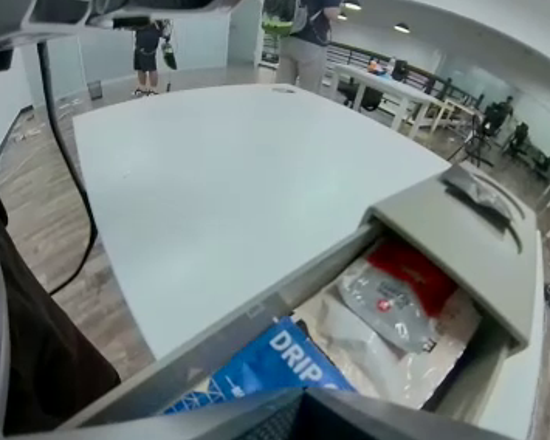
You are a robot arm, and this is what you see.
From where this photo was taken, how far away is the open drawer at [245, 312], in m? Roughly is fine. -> 0.09m
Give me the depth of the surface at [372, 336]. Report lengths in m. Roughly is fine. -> 0.10m
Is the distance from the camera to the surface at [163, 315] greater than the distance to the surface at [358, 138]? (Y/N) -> N
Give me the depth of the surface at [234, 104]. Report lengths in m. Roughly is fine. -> 0.48m
